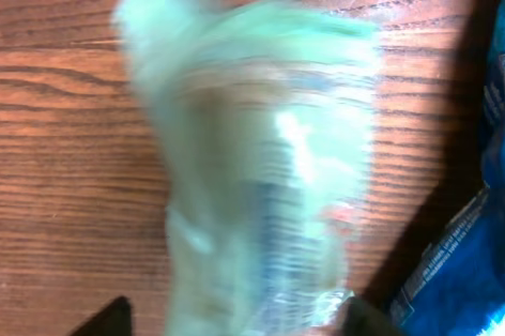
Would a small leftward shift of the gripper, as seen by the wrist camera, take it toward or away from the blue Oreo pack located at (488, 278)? Away from
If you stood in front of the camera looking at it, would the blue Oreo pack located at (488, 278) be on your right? No
